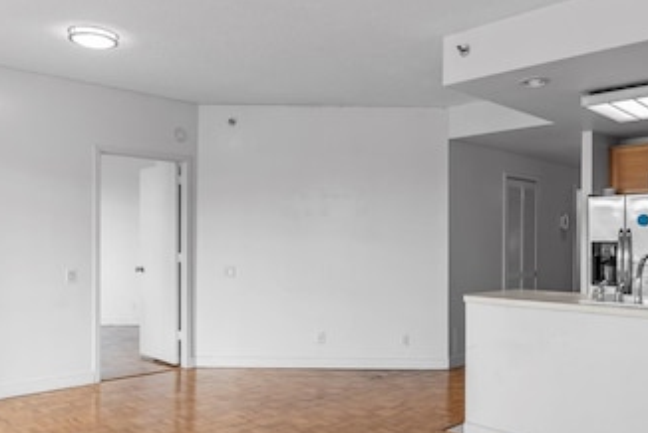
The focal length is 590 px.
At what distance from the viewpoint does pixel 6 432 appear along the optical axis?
13.3 feet

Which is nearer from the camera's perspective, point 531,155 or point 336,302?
point 336,302

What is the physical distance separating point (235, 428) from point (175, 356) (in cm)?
216

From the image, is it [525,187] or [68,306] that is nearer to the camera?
[68,306]

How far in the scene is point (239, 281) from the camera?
19.6 feet

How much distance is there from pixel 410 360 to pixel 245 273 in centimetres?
184

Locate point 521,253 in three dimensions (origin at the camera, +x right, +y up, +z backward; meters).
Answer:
(2.35, -0.44, -6.82)

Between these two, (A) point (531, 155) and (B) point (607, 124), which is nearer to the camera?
(B) point (607, 124)

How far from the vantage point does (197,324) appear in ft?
19.5

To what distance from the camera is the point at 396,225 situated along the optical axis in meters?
5.83

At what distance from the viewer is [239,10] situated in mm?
3604

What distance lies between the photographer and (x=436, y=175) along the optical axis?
582cm

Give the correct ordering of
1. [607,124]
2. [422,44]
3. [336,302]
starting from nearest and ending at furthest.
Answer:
[422,44] < [607,124] < [336,302]

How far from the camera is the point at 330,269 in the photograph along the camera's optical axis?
588 cm

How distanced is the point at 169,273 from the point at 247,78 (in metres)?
2.17

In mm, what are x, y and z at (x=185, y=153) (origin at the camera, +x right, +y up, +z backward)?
(-1307, 594, -5967)

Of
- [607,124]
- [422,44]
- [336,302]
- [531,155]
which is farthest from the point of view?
[531,155]

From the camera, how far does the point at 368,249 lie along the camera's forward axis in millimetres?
5863

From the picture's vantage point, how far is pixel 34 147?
16.8ft

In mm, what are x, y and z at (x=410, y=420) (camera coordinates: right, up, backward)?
(616, -1435, -4075)

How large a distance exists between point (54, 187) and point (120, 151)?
655mm

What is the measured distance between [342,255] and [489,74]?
2757 millimetres

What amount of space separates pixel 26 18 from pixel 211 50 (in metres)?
1.11
